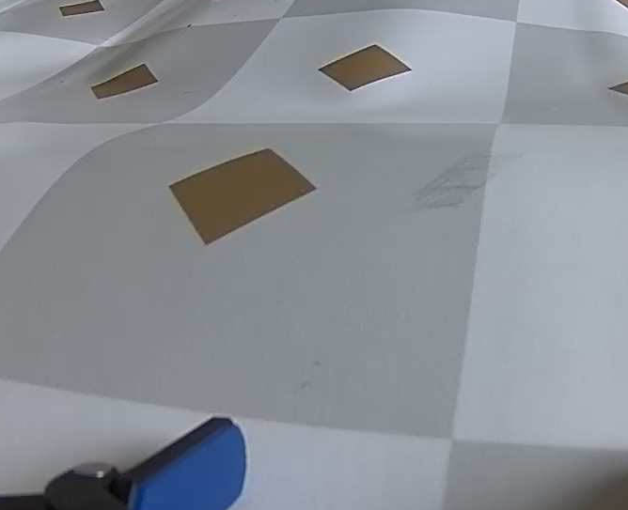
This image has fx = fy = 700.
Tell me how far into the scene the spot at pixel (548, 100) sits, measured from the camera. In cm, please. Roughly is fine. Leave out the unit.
36
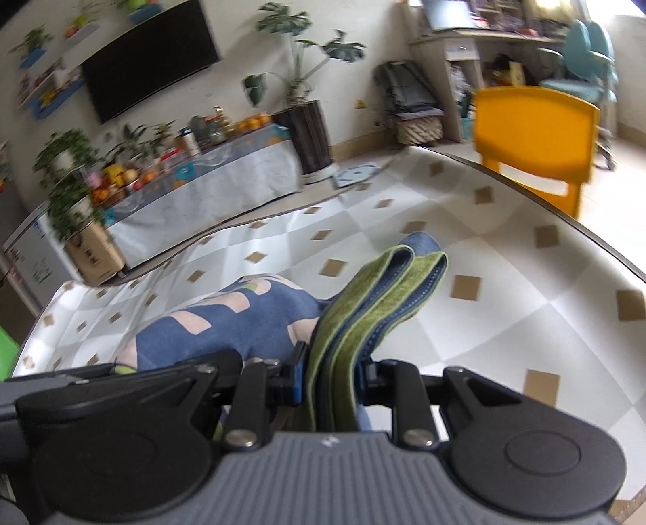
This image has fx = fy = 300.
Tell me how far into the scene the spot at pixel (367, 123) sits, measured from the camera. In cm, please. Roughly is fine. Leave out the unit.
185
